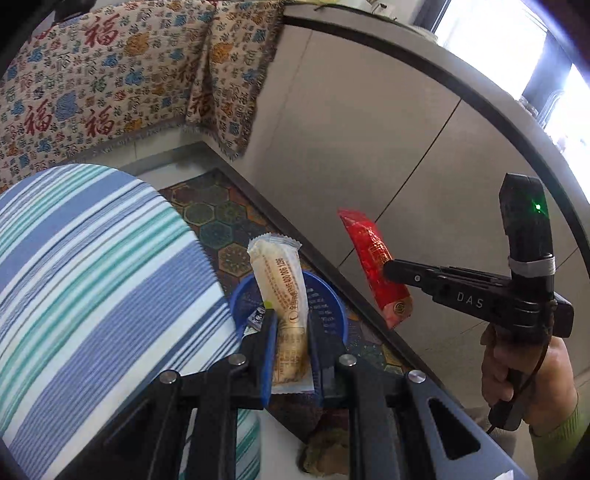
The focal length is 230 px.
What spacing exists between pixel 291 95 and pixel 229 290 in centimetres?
62.7

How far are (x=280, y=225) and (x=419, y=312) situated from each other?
57.7 cm

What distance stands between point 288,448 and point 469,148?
2.788 ft

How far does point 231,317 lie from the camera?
0.199 m

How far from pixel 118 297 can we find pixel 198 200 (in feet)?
2.596

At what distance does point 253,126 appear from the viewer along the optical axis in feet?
2.286

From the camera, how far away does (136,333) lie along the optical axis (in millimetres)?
155

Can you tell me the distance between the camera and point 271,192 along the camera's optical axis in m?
0.796

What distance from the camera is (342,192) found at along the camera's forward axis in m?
0.593

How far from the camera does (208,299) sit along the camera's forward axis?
0.654 ft

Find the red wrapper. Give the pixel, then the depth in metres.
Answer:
(376,259), 0.202 metres

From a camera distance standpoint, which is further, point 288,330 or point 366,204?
point 366,204

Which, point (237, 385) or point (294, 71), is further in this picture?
point (294, 71)

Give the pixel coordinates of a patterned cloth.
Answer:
[111, 74]

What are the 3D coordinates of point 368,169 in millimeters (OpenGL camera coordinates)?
(189, 211, -505)

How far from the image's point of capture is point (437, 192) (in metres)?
0.408

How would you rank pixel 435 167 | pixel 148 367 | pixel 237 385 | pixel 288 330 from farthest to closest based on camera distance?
pixel 435 167 → pixel 148 367 → pixel 288 330 → pixel 237 385

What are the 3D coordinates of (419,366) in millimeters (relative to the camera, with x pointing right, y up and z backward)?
(460, -396, -645)

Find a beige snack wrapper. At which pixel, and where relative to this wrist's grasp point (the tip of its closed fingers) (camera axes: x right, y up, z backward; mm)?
[282, 292], offset (-5, 14, 4)

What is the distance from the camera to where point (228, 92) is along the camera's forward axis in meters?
0.607

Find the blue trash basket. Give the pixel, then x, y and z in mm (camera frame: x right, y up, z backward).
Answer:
(332, 295), at (91, -90, -494)
